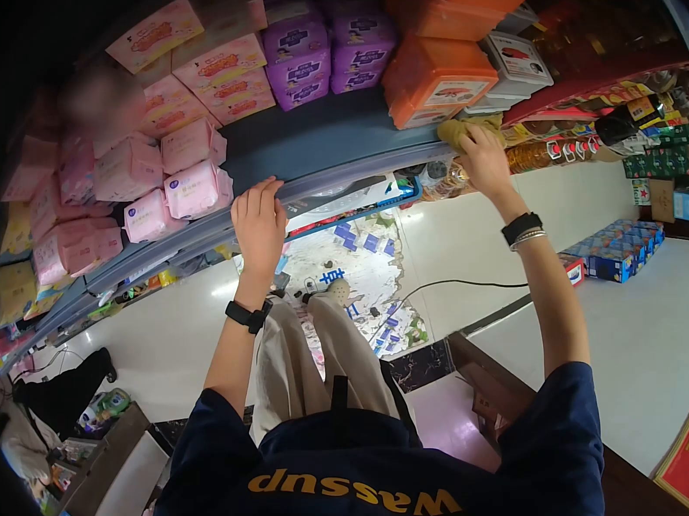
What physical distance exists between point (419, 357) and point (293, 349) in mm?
863

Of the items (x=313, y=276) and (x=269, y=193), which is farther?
(x=313, y=276)

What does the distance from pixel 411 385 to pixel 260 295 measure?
1316 millimetres

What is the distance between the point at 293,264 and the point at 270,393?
75.2cm

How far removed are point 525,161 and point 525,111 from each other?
0.86 m

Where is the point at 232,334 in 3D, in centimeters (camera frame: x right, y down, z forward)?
(-15.3, 10.1, 32.9)

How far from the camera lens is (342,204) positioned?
724mm

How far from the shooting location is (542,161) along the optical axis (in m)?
0.97

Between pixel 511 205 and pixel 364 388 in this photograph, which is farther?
pixel 364 388

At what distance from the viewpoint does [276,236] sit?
0.36m

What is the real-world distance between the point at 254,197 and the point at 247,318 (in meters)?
0.16

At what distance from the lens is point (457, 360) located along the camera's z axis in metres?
1.32

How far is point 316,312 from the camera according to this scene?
41.88 inches

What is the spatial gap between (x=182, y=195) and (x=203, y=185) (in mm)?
35

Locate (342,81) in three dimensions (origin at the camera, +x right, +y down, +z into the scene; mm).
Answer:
(-10, -278, 357)

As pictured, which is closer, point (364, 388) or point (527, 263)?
point (527, 263)

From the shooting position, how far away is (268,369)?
2.144 ft

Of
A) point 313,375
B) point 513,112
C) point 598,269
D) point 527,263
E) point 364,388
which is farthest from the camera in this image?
point 598,269

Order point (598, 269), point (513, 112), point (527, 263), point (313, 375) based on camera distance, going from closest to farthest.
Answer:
point (527, 263) < point (513, 112) < point (313, 375) < point (598, 269)

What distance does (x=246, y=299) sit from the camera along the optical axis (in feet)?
1.19

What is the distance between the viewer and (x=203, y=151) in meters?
0.30

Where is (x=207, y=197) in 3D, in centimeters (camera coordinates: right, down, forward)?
(-17.8, -7.9, 30.9)

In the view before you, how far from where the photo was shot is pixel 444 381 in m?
1.37
